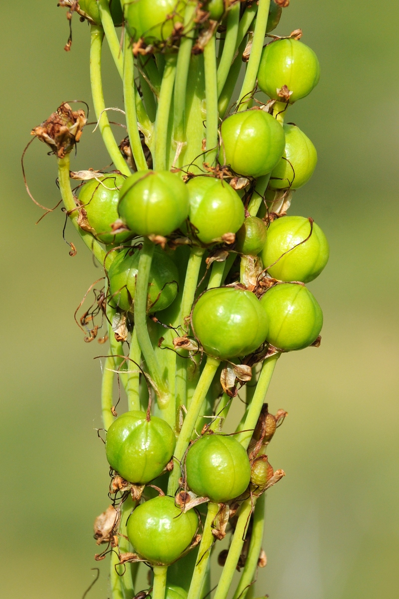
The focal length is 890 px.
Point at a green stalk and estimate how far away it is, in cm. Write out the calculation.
Location: (99, 101)
Edges: (92, 25), (120, 171)
Apparent size = √((120 − 92)² + (171 − 25)²) = 149 px
Actual size ≈ 2.1 cm
Distance = focal length × actual size / apparent size = 890 × 2.1 / 149 = 12.5 cm
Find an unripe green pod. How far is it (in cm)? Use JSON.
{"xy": [155, 284], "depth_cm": 11.4}
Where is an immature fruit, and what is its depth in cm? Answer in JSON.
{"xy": [229, 322], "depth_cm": 10.9}
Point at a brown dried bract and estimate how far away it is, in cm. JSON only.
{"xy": [62, 129], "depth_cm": 11.8}
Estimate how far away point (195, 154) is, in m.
0.120
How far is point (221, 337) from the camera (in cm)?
11.0
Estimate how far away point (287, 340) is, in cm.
11.6
